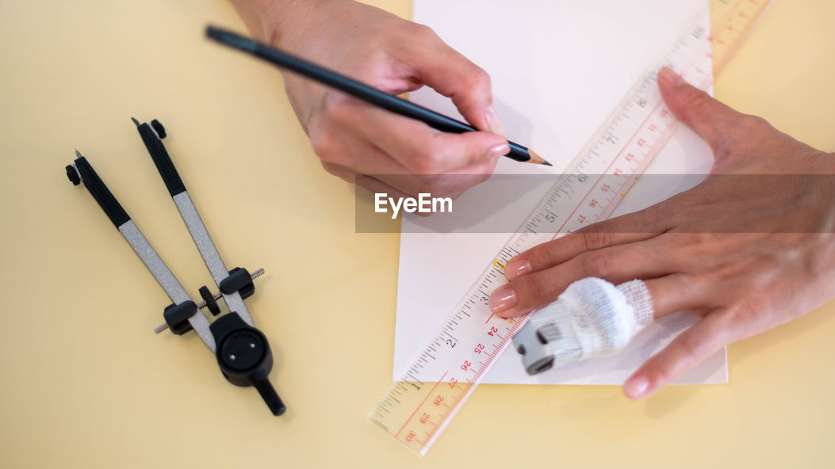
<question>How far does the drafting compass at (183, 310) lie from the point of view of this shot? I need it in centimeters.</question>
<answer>~34.4 centimeters</answer>
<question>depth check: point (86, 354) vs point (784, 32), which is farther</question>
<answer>point (784, 32)</answer>
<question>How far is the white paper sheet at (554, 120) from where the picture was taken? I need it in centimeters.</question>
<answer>~39.6 centimeters</answer>
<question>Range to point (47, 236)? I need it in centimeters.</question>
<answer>~37.8 centimeters</answer>
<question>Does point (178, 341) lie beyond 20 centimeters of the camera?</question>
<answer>yes</answer>
